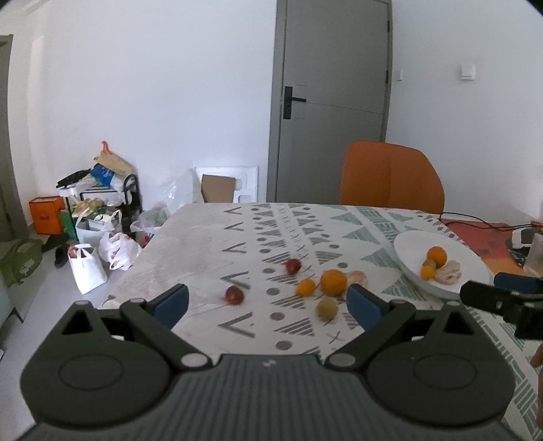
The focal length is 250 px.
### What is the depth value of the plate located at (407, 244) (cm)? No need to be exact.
Approximately 43 centimeters

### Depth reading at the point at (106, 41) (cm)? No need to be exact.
Approximately 122 centimeters

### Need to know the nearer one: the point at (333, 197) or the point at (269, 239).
The point at (269, 239)

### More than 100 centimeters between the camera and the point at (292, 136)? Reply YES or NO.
YES

